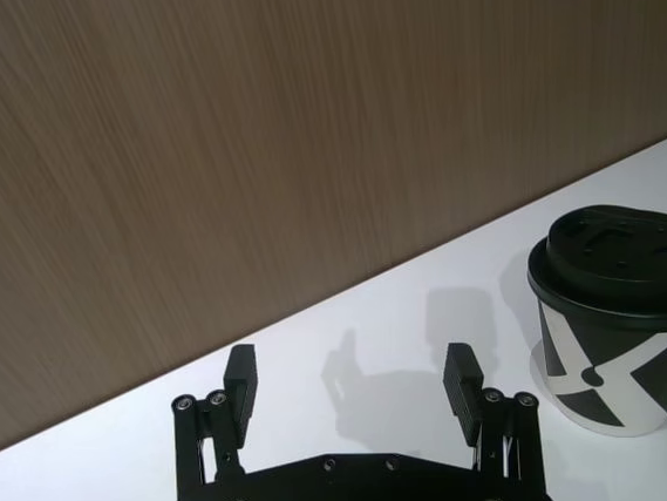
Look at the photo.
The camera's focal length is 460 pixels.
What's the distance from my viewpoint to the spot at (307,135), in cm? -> The spot at (307,135) sits about 37.0 cm away.
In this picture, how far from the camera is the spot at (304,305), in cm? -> Somewhere near 42.7 cm.
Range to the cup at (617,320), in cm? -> About 20.1 cm.
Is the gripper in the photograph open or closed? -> The gripper is open.
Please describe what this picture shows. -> The picture shows a black two-fingered gripper above a white surface, with a lidded black-and-white cup on the right and a brown wood-grain panel behind.
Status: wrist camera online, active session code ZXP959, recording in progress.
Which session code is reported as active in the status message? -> ZXP959
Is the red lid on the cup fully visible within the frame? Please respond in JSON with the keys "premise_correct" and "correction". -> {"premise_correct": false, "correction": "The lid on the cup is black, not red, and it is partly cut off by the right edge of the frame."}
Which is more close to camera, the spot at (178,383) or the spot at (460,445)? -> The spot at (460,445), it seems.
